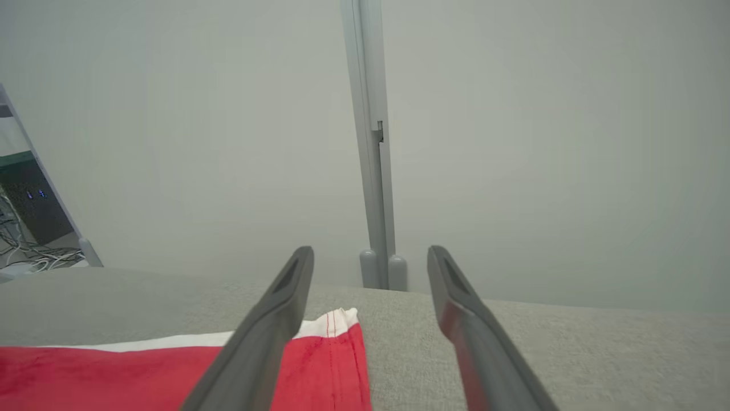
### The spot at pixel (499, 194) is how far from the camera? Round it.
I'd estimate 46 centimetres.

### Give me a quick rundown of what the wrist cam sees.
Two grey gripper fingers reach up from the bottom edge over a speckled grey surface, with red fabric with a white edge lying at the lower left. Behind are plain pale grey panels with vertical metal posts between them. At the far left, past the panel edge, there's a dark box and a tangle of cables.

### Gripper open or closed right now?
Open

